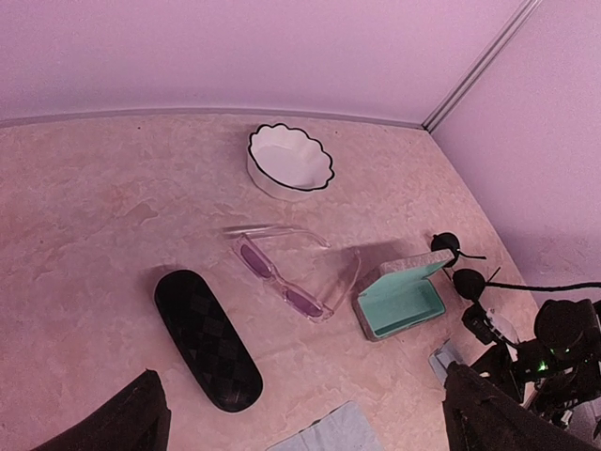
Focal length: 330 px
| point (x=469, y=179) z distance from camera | 870 millimeters |
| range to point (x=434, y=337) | 471 millimeters |
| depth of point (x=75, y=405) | 236 millimeters |
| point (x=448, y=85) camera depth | 801 millimeters |
